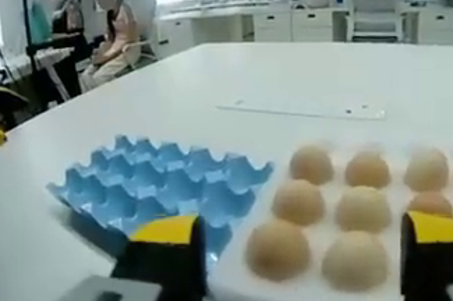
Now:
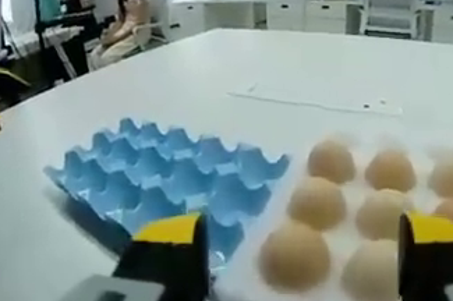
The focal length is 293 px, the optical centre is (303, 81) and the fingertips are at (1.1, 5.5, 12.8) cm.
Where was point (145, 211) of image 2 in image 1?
[142, 217]
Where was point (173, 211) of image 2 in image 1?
[168, 214]
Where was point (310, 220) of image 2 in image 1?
[291, 218]
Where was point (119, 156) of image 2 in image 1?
[116, 171]
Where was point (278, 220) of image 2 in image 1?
[262, 220]
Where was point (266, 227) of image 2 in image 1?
[252, 227]
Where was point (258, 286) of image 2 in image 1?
[247, 279]
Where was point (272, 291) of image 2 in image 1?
[259, 284]
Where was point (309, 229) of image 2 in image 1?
[291, 226]
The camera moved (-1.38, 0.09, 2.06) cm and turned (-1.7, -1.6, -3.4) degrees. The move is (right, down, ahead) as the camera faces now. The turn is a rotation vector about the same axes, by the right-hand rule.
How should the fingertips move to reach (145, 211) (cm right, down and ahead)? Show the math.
In image 1: (142, 217)
Lens distortion: too large to triangulate
Estimated depth ≈ 19.3 cm
Right of the camera ≈ -12.7 cm
Down from the camera ≈ 10.4 cm
From the fingertips = (right, down, depth) - fingertips = (-12.7, 10.4, 19.3) - (1.1, 5.5, 12.8) = (-13.8, 4.9, 6.5) cm
Between the fingers? no
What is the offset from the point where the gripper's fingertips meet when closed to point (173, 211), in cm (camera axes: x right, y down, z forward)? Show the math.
In image 1: (168, 214)
Lens distortion: too large to triangulate
Estimated depth ≈ 19.9 cm
Right of the camera ≈ -10.3 cm
Down from the camera ≈ 10.3 cm
From the fingertips = (right, down, depth) - fingertips = (-10.3, 10.3, 19.9) - (1.1, 5.5, 12.8) = (-11.4, 4.8, 7.1) cm
Between the fingers? no
